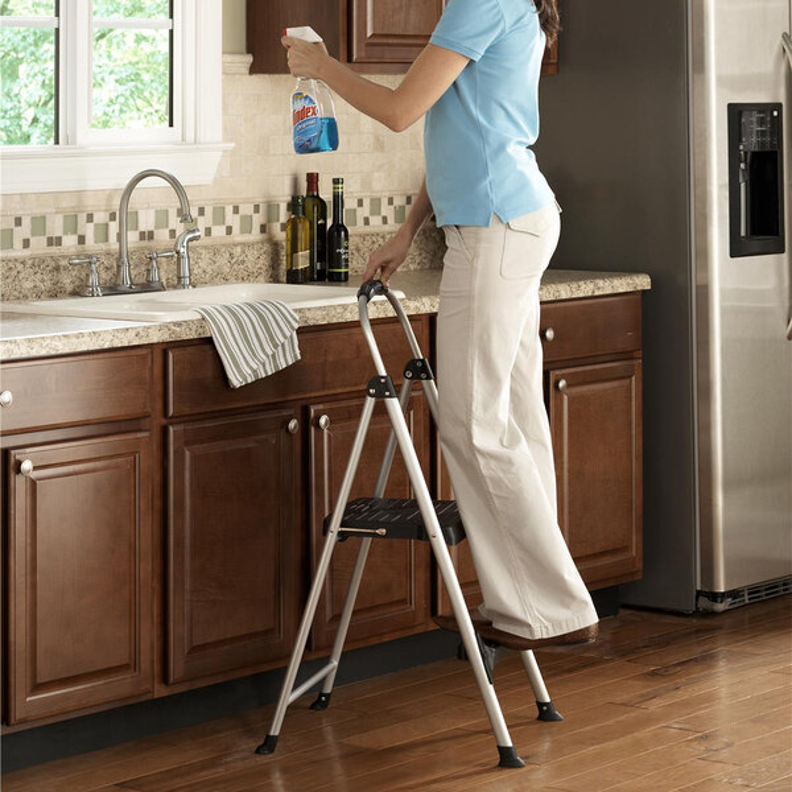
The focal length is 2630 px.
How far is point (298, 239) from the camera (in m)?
6.56
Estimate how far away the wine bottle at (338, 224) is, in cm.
661.1
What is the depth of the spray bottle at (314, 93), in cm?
560.0
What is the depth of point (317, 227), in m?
6.62
